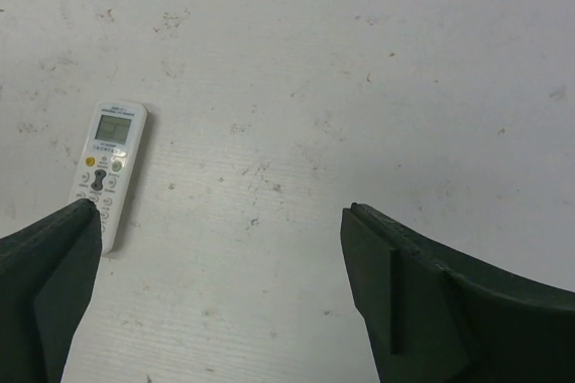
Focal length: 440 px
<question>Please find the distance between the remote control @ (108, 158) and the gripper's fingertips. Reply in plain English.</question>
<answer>The separation between the fingertips and the remote control @ (108, 158) measures 0.244 metres.</answer>
